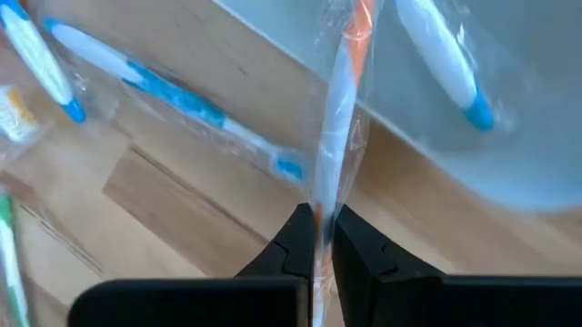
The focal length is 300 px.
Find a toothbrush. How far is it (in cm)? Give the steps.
Location: (25, 37)
Opposite edges: (30, 68), (52, 54)
Apparent size = sqrt((52 - 30)^2 + (68 - 54)^2) = 26 px
Real size ≈ 1.4 cm
Distance from the camera = focal length * real size / apparent size = 300 * 1.4 / 26 = 16.2 cm
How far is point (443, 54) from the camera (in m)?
0.119
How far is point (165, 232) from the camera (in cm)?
17.7
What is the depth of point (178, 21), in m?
0.153
